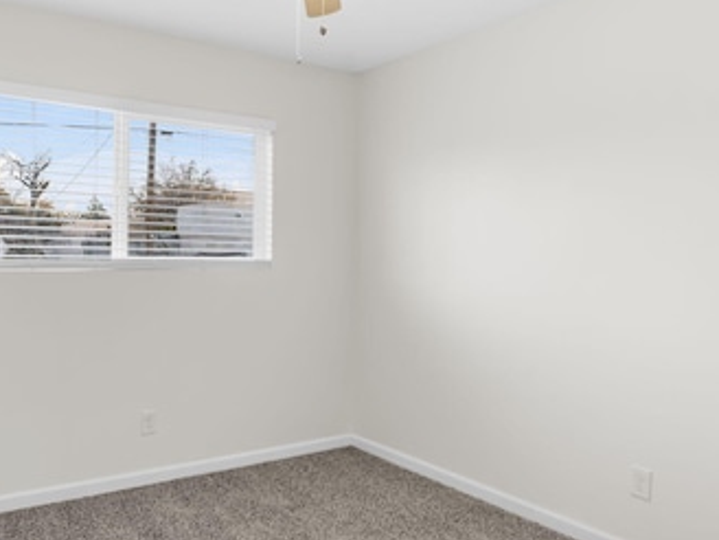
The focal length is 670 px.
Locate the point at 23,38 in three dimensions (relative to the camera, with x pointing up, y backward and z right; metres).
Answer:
(1.09, -2.98, -1.58)

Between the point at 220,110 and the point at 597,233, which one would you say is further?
the point at 220,110

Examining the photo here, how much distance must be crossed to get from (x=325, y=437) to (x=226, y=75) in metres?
2.27

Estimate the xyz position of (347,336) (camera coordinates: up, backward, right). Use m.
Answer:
(-0.43, -4.34, -0.09)

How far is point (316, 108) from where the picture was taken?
412 centimetres

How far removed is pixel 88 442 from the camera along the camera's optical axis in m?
3.26

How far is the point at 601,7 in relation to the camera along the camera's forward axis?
301 centimetres

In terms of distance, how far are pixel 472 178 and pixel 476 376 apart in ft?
3.35

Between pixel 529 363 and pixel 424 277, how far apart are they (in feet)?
2.62

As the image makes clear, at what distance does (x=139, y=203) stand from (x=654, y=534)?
280cm

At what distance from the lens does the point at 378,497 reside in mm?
3488

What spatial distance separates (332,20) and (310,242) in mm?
1340

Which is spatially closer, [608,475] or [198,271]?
[608,475]

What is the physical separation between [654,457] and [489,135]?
5.41 feet

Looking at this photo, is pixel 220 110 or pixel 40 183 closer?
pixel 40 183

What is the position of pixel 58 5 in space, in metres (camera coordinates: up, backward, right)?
(1.24, -2.99, -1.41)

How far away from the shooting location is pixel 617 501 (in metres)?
2.99

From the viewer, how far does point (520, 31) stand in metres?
3.34

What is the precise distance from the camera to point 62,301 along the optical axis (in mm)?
3139

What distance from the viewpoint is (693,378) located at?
2741mm

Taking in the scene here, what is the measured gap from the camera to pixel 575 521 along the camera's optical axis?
3.13 meters
